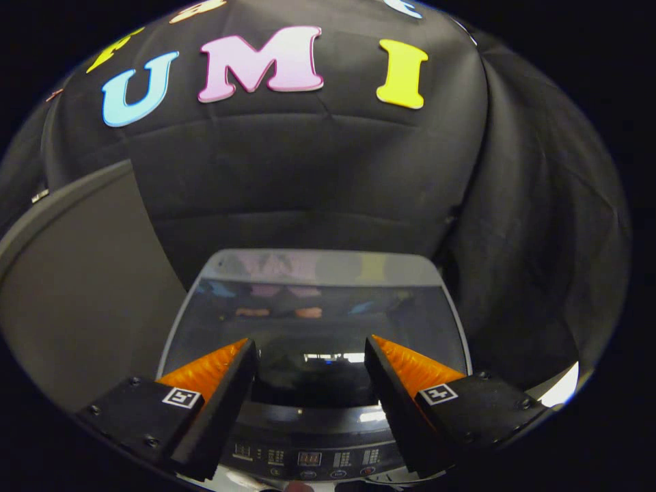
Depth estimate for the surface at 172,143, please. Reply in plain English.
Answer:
From where the picture was taken, the surface at 172,143 is about 46.6 cm away.
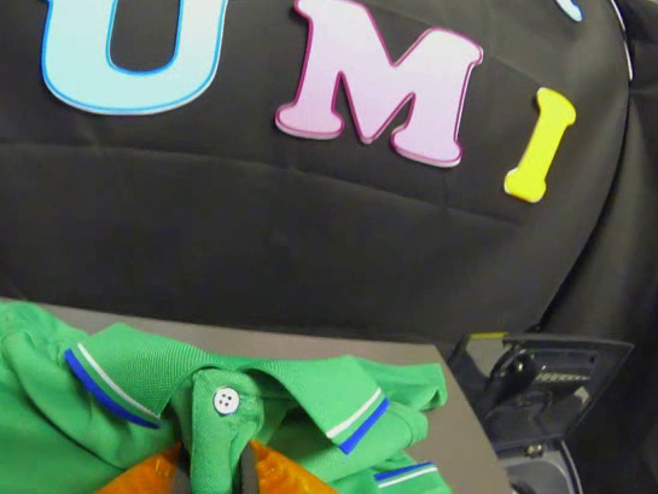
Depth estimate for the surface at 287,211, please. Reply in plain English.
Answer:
From where the picture was taken, the surface at 287,211 is about 66.5 cm away.
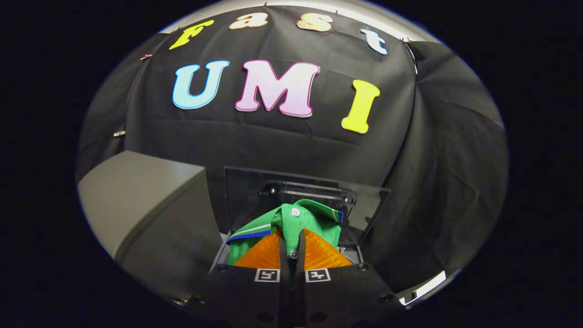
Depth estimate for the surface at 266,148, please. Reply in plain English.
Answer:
From where the picture was taken, the surface at 266,148 is about 65.9 cm away.
